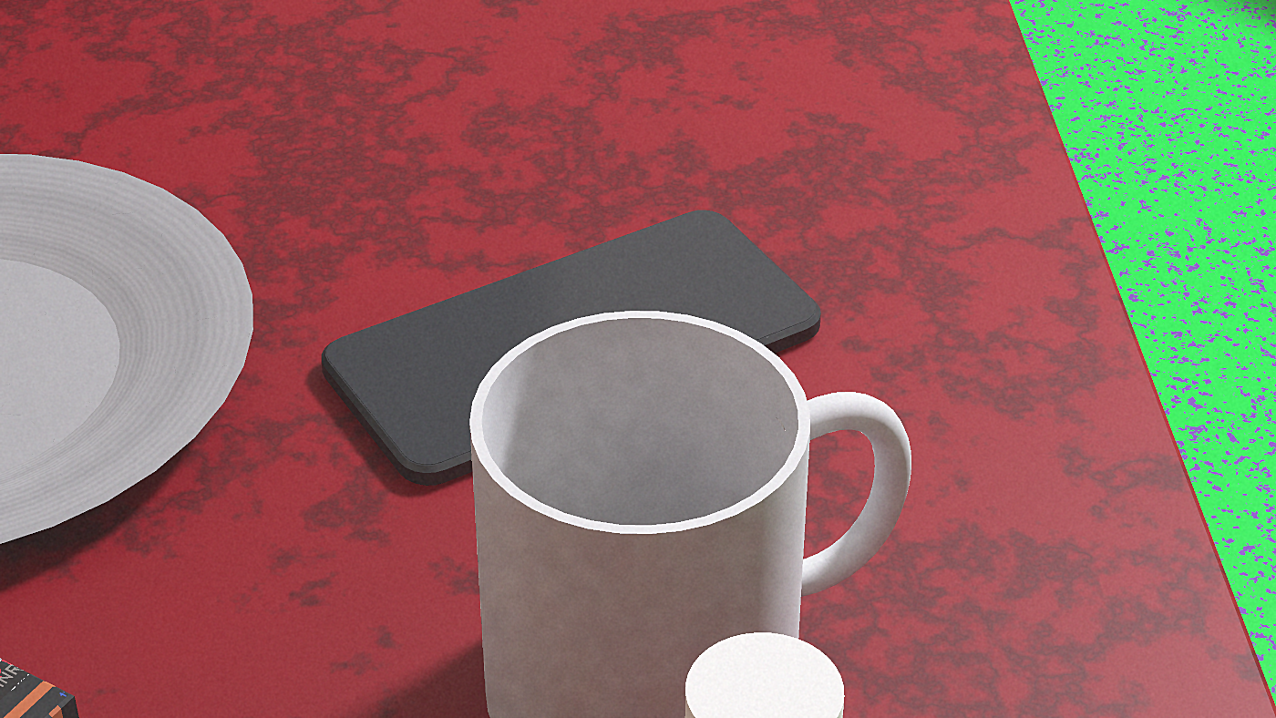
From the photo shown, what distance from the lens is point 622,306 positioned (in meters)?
0.814

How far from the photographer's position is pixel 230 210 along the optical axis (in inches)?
34.22

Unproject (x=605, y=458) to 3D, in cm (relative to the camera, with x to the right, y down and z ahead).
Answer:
(-0.9, 2.8, 69.5)

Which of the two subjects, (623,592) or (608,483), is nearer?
(623,592)

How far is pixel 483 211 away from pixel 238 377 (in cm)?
11.6

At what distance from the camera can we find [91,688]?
696mm

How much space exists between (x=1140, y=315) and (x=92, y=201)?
52.57 inches

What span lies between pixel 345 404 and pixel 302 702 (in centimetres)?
12.4

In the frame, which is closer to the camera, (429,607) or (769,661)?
(769,661)

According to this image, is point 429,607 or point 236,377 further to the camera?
point 236,377

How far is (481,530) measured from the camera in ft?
2.098

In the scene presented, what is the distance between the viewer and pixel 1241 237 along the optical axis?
2128 millimetres

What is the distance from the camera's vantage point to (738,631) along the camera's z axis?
2.078 ft

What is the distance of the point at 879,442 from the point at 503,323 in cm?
17.8

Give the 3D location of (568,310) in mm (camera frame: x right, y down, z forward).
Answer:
(-23, -16, 813)

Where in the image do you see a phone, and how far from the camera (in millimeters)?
(467, 333), 804 millimeters

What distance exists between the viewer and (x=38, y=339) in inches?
31.83

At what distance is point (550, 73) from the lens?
3.071 feet
